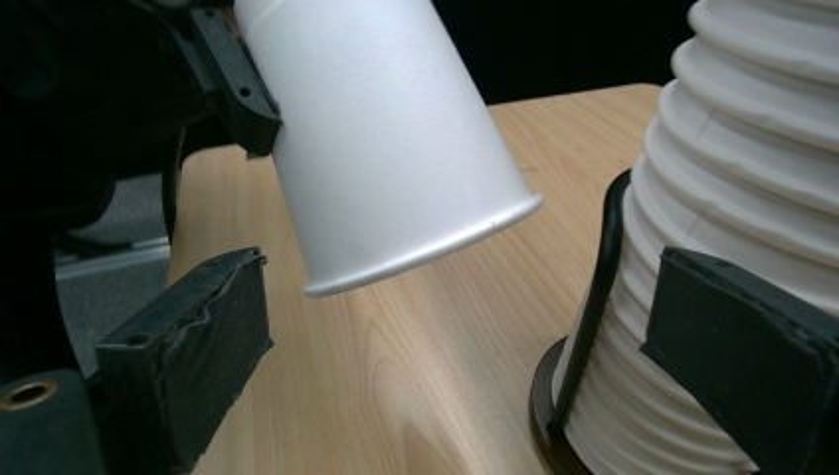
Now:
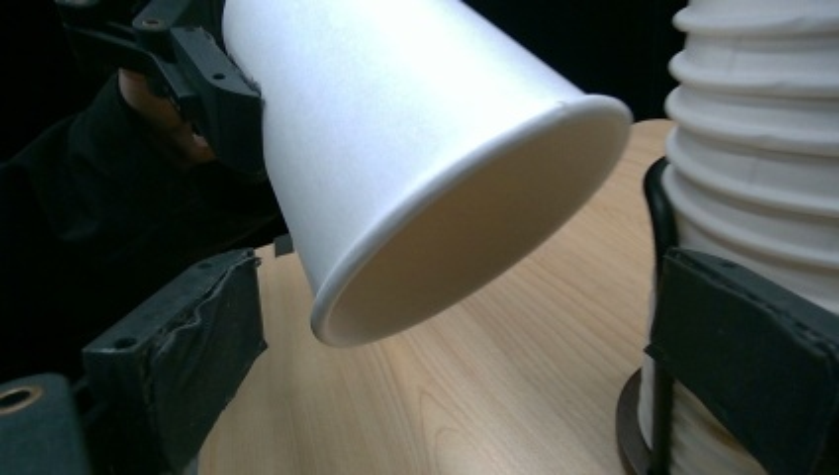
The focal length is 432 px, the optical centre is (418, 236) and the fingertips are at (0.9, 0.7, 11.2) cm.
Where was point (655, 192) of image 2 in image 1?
[613, 208]
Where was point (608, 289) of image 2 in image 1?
[559, 256]
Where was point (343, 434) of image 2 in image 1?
[293, 348]
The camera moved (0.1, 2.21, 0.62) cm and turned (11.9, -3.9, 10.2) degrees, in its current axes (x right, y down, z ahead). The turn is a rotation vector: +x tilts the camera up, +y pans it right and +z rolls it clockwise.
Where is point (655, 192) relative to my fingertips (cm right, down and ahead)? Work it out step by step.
In image 1: (613, 208)
Lens distortion: small
Without the rotation = (613, 208) rotated by (-11.9, 3.9, -10.2) degrees = (649, 260)
Shift in y = 260 - 192 = 68 px
Pixels from centre = 260 - 236 = 24 px
Depth = (focal length × move down - pixels from centre × move ahead) / shift = (432 × 2.21 - 24 × 0.62) / 68 = (954.72 - 14.88) / 68 = 939.84 / 68 = 13.8 cm
Right of the camera = (x - centre x) × depth / focal length = (655 - 418) × 13.8 / 432 = 7.6 cm
Down from the camera = (y - centre y) × depth / focal length = (192 - 236) × 13.8 / 432 = -1.4 cm
Offset = (right, down, depth) - fingertips = (7.6, -1.4, 13.8) - (0.9, 0.7, 11.2) = (6.7, -2.1, 2.6) cm
If I closed now, would that point be between the fingertips? no
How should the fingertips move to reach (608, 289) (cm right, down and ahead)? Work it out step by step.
In image 1: (559, 256)
Lens distortion: small
Without the rotation = (559, 256) rotated by (-11.9, 3.9, -10.2) degrees = (606, 320)
Shift in y = 320 - 289 = 31 px
Pixels from centre = 320 - 236 = 84 px
Depth = (focal length × move down - pixels from centre × move ahead) / shift = (432 × 2.21 - 84 × 0.62) / 31 = (954.72 - 52.08) / 31 = 902.64 / 31 = 29.1 cm
Right of the camera = (x - centre x) × depth / focal length = (608 - 418) × 29.1 / 432 = 12.8 cm
Down from the camera = (y - centre y) × depth / focal length = (289 - 236) × 29.1 / 432 = 3.6 cm
Offset = (right, down, depth) - fingertips = (12.8, 3.6, 29.1) - (0.9, 0.7, 11.2) = (11.9, 2.9, 17.9) cm
If I closed now, would that point be between the fingertips? no
